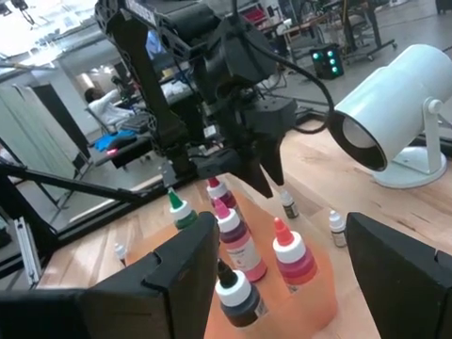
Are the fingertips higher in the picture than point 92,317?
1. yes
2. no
1.
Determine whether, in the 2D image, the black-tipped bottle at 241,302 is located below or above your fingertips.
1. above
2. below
2.
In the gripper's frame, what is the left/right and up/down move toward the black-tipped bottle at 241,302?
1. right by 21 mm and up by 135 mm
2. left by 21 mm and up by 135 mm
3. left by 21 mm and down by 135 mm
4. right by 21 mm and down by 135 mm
3.
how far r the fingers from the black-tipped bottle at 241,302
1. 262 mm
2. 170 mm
2.
